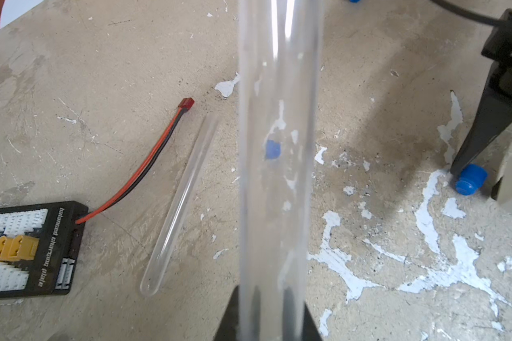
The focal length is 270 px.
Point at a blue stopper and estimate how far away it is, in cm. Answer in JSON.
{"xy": [473, 176], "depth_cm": 20.6}
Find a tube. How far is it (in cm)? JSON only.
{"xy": [174, 220], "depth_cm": 22.9}
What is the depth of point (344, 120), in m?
0.254
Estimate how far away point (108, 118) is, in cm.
28.4
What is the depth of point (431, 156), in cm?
23.0
